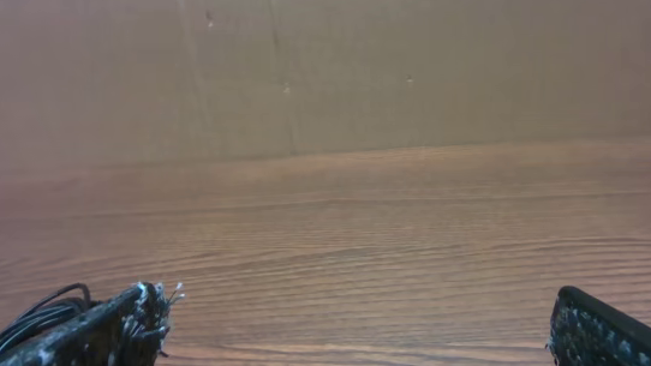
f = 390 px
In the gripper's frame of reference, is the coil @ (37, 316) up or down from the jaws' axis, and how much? 7.9 inches down
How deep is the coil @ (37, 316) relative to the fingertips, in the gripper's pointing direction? 7.3 inches
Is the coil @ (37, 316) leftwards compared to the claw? yes
